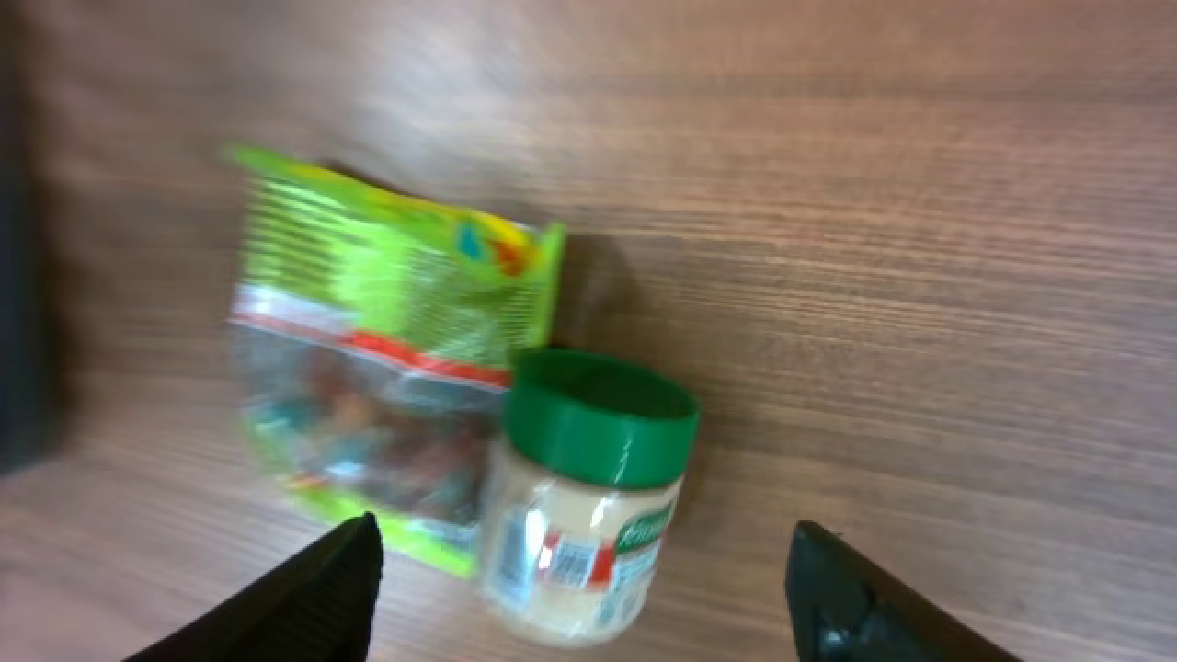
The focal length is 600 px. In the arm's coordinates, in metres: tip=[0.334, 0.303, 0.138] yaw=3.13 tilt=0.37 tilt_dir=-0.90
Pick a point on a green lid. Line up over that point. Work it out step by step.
Green lid: at (602, 416)
Where the gripper would land: (661, 392)
Gap right in the image ≈ -0.015 m
Gap up in the image ≈ -0.003 m
Image right, in the arm's axes = (cos(yaw), sin(yaw)) = (cos(3.13), sin(3.13)) = (-1.000, 0.012)
Image up, in the arm's axes = (-sin(yaw), cos(yaw)) = (-0.012, -1.000)
Move = gap right × image right + gap up × image up = -0.015 × (-1.000, 0.012) + (-0.003) × (-0.012, -1.000) = (0.015, 0.003) m
New position = tip + move = (0.334, 0.303) + (0.015, 0.003) = (0.349, 0.306) m
Distance to move = √(0.015² + 0.003²) = 0.015 m
Lined up before moving (within 0.02 m)? 0.015 < 0.02, so yes
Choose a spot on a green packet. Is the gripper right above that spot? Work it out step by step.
Green packet: at (394, 300)
Where the gripper would land: (661, 392)
Gap right in the image ≈ -0.108 m
Gap up in the image ≈ 0.026 m
Image right, in the arm's axes = (cos(yaw), sin(yaw)) = (cos(3.13), sin(3.13)) = (-1.000, 0.012)
Image up, in the arm's axes = (-sin(yaw), cos(yaw)) = (-0.012, -1.000)
Move = gap right × image right + gap up × image up = -0.108 × (-1.000, 0.012) + 0.026 × (-0.012, -1.000) = (0.108, -0.027) m
New position = tip + move = (0.334, 0.303) + (0.108, -0.027) = (0.442, 0.276) m
Distance to move = √(0.108² + (-0.027)²) = 0.111 m
Lined up (within 0.02 m)? 0.111 ≥ 0.02, so no
